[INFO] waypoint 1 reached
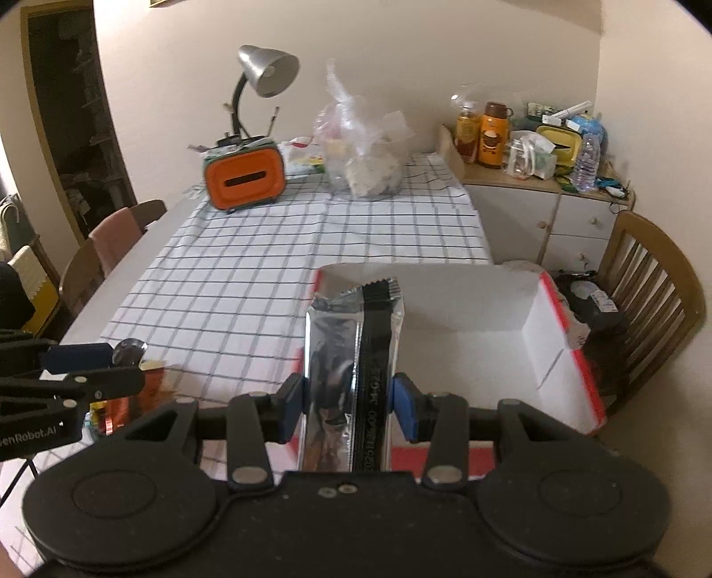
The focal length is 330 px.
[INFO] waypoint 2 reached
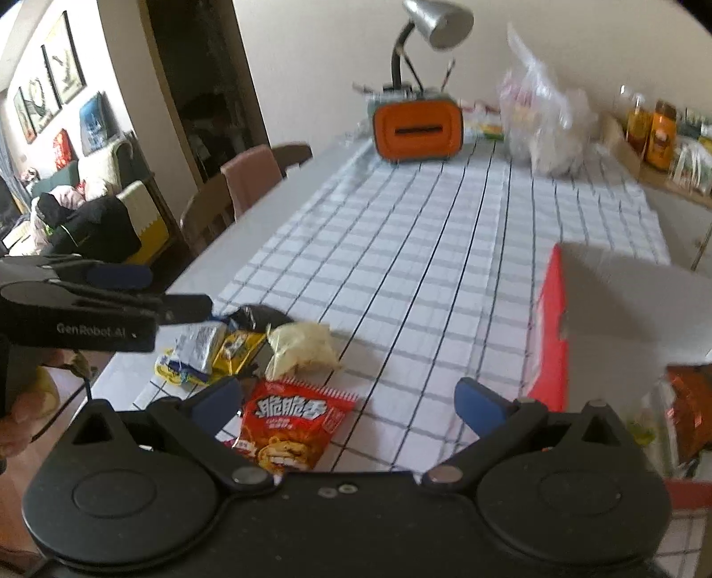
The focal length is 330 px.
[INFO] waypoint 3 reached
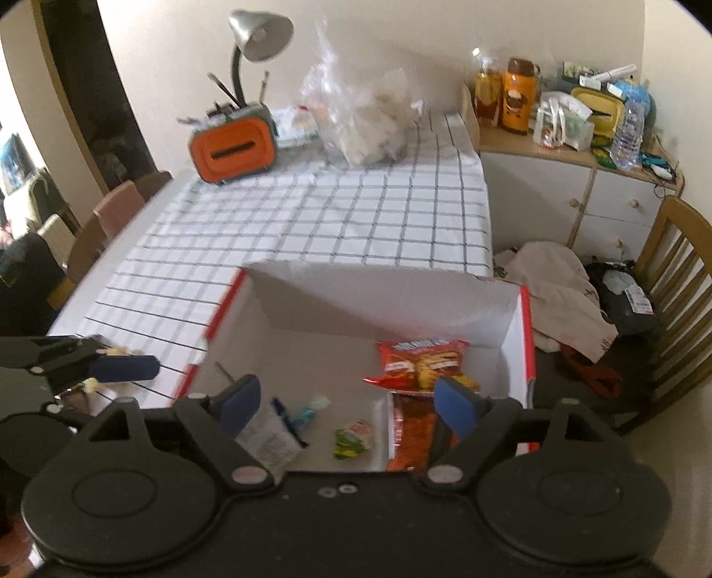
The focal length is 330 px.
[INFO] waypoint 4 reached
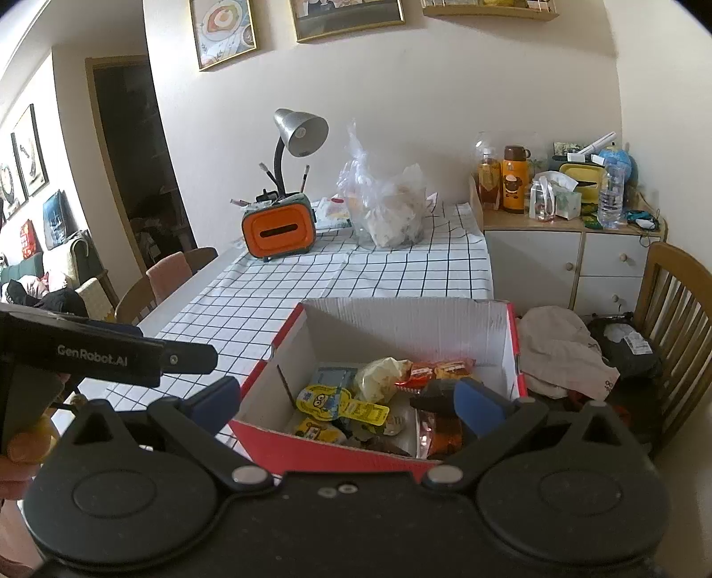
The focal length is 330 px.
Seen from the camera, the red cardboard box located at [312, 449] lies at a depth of 0.264 m.
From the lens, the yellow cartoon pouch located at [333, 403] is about 0.395 m away.
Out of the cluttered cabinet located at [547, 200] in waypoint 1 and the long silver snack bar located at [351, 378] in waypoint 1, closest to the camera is the long silver snack bar.
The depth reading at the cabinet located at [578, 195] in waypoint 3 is 0.642 m.
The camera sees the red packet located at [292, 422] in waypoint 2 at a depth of 0.280 m.
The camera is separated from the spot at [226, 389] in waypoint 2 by 0.109 m.
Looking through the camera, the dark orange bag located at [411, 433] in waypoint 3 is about 0.255 m away.
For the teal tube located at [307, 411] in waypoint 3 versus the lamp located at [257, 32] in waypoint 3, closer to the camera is the teal tube.
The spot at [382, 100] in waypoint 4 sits 0.992 m from the camera.
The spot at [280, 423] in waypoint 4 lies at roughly 0.396 m from the camera.
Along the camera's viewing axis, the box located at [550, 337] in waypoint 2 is 0.243 m out.
